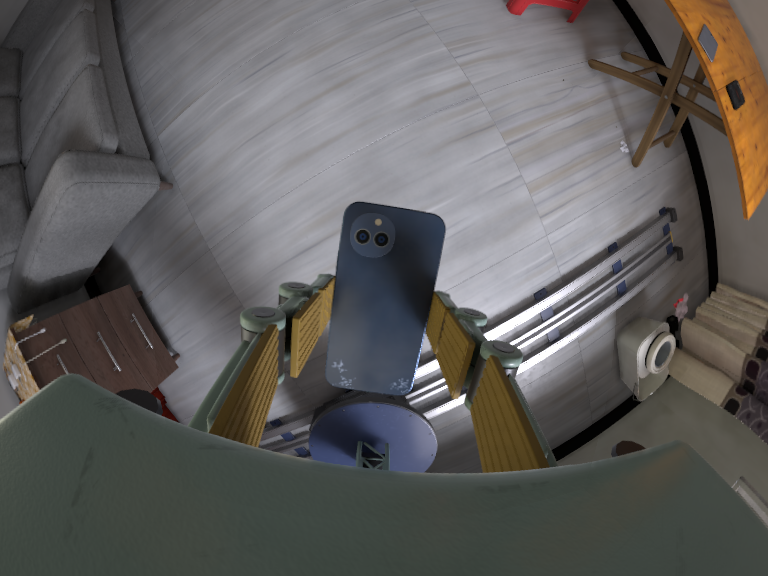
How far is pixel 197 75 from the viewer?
34.03 inches

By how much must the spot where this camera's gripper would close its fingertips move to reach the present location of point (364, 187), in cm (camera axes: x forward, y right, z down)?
(81.4, -6.8, -37.6)

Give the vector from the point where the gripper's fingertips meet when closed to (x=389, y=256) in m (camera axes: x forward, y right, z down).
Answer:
(0.007, 0.006, -0.040)

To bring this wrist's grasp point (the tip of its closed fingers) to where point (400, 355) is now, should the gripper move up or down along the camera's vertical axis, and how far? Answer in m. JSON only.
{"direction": "down", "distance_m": 0.035}

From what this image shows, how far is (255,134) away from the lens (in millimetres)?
952

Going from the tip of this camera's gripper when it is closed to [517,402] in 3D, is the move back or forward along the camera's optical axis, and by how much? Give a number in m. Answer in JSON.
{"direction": "back", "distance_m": 0.113}

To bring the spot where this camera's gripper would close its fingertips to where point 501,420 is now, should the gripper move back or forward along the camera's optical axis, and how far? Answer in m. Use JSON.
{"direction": "back", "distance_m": 0.111}

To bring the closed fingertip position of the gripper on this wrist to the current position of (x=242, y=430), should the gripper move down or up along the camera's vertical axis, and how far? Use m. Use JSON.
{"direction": "down", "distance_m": 0.021}

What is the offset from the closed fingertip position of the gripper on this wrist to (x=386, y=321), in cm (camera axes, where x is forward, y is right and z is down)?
(1.9, 0.4, 0.7)

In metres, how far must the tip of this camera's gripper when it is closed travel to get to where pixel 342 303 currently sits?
0.033

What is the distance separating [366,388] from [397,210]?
0.465 ft

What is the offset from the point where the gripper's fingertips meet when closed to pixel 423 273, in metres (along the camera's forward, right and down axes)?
(0.010, 0.030, -0.028)

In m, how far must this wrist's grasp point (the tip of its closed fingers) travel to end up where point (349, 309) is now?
0.029

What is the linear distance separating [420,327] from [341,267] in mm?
73

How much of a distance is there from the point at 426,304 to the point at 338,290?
0.065 meters

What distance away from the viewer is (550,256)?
107.6 cm

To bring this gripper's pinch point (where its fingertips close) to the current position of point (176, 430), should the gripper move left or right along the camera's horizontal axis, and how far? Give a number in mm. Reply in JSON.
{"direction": "left", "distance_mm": 23}

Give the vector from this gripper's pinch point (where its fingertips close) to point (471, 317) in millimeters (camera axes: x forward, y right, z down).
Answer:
(-32, 53, 0)

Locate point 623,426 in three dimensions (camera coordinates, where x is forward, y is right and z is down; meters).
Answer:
(1.166, 1.365, 0.790)

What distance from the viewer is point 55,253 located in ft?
1.826
